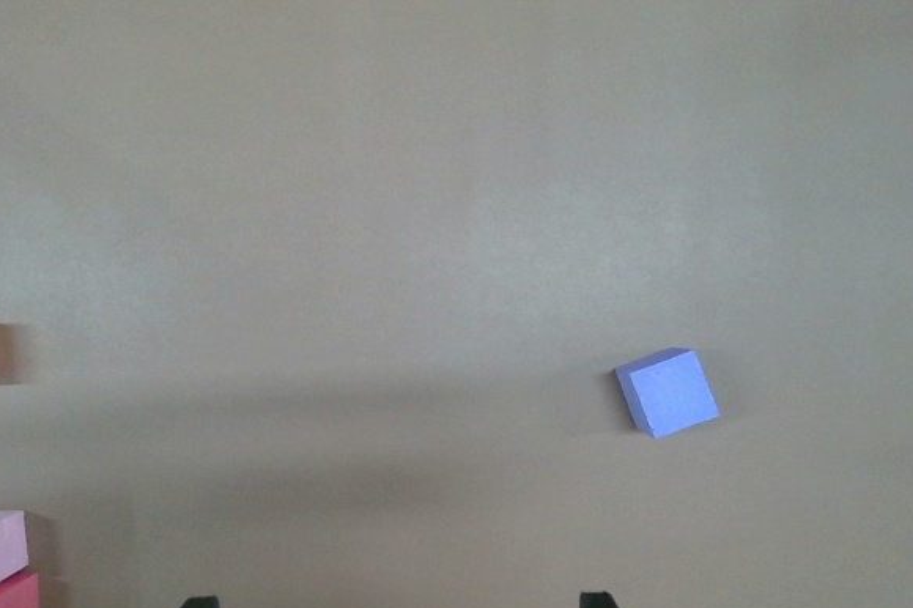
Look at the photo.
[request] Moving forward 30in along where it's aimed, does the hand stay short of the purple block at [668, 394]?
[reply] No
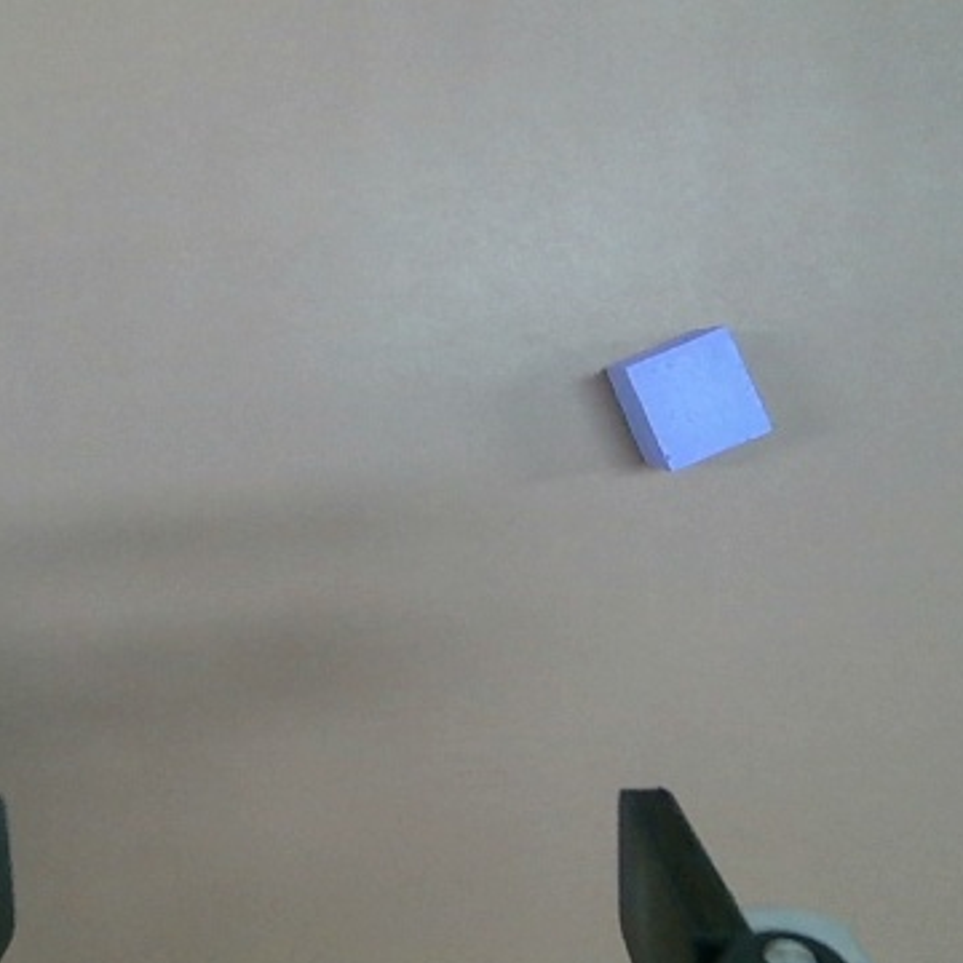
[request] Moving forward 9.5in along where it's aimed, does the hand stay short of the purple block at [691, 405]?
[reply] Yes
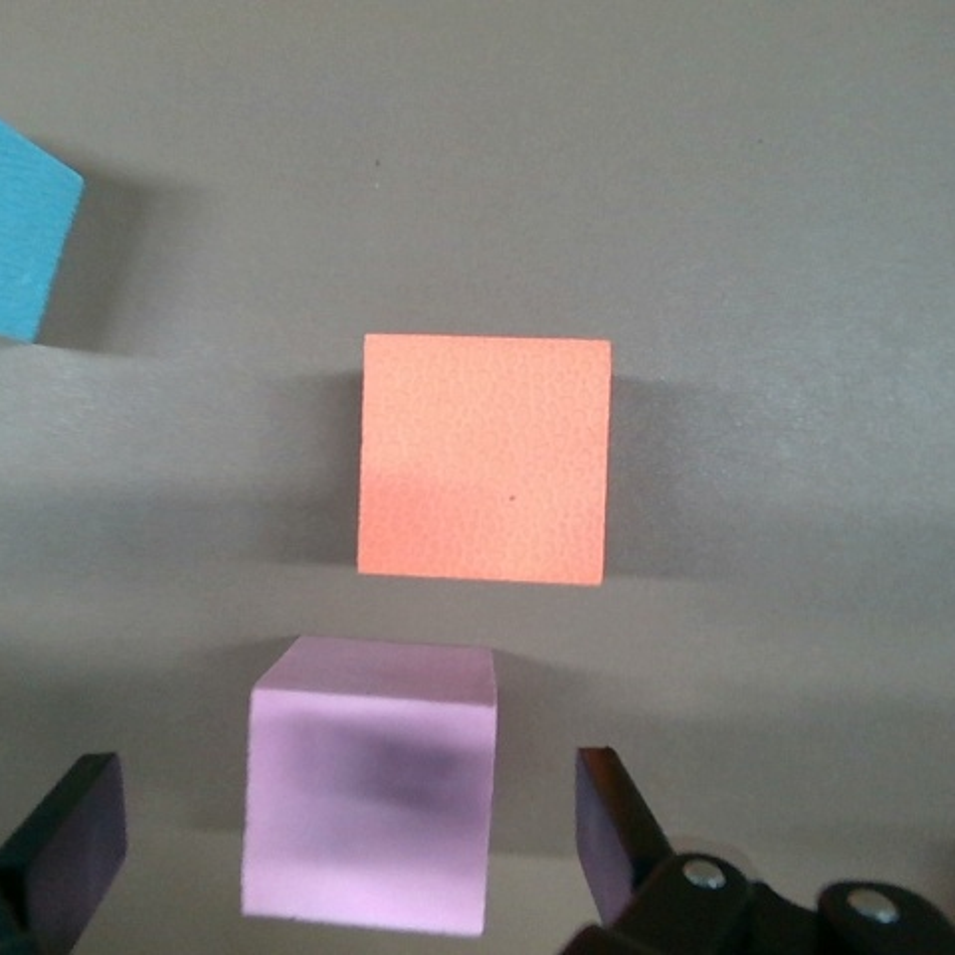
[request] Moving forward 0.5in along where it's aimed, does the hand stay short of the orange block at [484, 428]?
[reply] Yes
